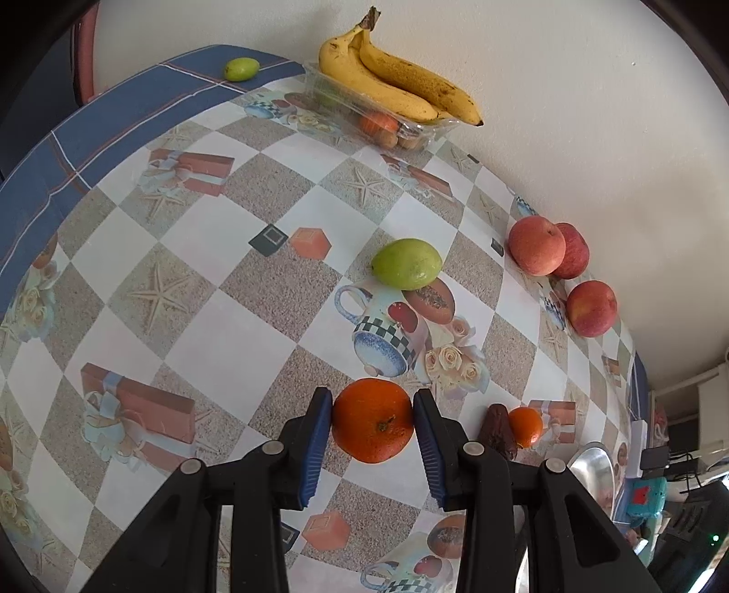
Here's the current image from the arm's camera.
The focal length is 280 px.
**Question:** Comparing closeness to the camera, which of these claims is accurate: the wrinkled dark fruit at (495, 433) is nearer or the big orange at (373, 410) is nearer?
**Answer:** the big orange is nearer

**Question:** In the camera's image, would moving the big orange at (373, 410) straight to the left head it toward the wrinkled dark fruit at (495, 433)?
**Answer:** no

**Question:** If the big orange at (373, 410) drifted to the right in the image, would it gain clearance from the wrinkled dark fruit at (495, 433)?
**Answer:** no

**Question:** To find the steel bowl at (591, 464) in a copy of this photo rotated 180 degrees, should you look on the left or right?
**Answer:** left

